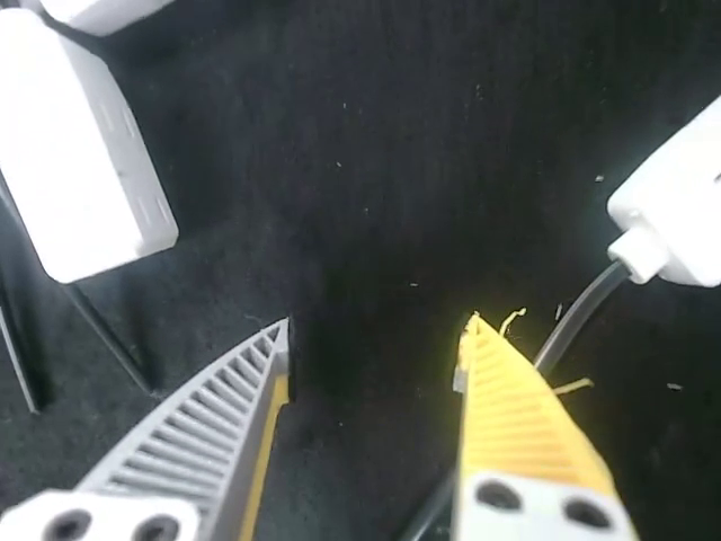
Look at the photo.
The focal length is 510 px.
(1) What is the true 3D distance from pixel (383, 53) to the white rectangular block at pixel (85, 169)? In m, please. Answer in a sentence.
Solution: Taking depth into account, pixel (383, 53) and the white rectangular block at pixel (85, 169) are 0.074 m apart.
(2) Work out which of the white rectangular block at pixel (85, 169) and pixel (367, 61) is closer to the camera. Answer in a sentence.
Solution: Out of the white rectangular block at pixel (85, 169) and pixel (367, 61), closest to the camera is the white rectangular block at pixel (85, 169).
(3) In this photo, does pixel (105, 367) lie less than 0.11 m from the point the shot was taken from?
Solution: No
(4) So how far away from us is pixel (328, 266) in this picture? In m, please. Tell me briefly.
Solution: Pixel (328, 266) has a depth from the camera of 0.133 m.
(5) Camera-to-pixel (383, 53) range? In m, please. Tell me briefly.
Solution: Pixel (383, 53) is at a depth of 0.127 m.
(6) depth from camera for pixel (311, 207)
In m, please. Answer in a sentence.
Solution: From the viewpoint of this photo, pixel (311, 207) is 0.132 m away.
